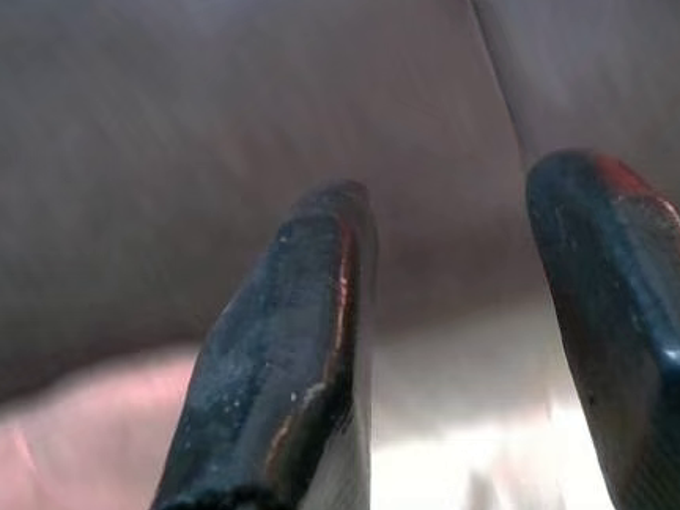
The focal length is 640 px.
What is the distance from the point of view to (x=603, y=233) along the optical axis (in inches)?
2.61

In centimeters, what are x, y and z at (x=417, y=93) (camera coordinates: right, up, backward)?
(5.4, 11.1, -42.7)

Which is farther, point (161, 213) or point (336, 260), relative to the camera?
point (161, 213)

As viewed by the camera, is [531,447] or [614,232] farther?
[531,447]

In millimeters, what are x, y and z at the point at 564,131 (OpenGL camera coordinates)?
(160, 88, -434)

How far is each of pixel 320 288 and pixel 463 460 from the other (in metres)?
0.72

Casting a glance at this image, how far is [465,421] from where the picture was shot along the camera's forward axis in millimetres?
750

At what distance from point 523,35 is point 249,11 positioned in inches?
7.73

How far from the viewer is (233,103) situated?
412 millimetres

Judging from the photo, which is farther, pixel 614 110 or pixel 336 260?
pixel 614 110

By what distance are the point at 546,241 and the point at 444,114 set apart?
0.36m

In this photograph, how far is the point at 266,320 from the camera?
63 millimetres

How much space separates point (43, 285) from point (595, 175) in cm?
40.7

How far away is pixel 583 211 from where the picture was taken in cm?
7.1

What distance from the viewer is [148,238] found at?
414mm

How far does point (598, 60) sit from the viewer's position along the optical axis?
431 mm

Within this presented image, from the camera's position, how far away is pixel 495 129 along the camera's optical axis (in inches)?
17.12

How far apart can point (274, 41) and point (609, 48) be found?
0.24 meters

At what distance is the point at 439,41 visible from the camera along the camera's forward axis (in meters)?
0.44

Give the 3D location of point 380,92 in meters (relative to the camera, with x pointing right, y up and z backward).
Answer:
(0.027, 0.111, -0.423)

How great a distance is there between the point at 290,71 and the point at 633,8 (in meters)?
0.25

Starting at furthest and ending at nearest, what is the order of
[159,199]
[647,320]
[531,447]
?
[531,447] > [159,199] > [647,320]

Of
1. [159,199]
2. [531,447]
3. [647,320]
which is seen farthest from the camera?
[531,447]
